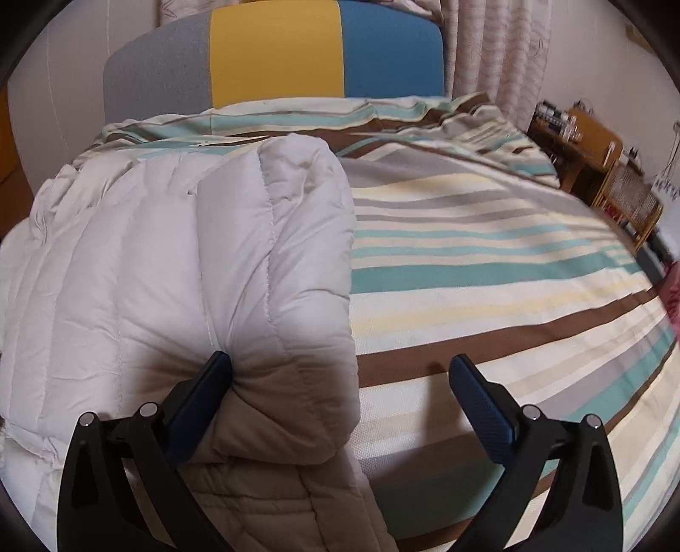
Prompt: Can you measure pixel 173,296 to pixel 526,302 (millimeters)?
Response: They're about 203 millimeters apart.

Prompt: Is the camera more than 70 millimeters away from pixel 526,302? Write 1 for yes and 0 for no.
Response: 1

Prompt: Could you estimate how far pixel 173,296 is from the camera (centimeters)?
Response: 11.1 centimeters or so.

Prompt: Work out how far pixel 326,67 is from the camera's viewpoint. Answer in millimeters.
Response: The depth is 556 millimeters.

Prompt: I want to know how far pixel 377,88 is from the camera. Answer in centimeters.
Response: It's about 62.7 centimeters away.

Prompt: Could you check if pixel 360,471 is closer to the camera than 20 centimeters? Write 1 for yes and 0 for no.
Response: 1

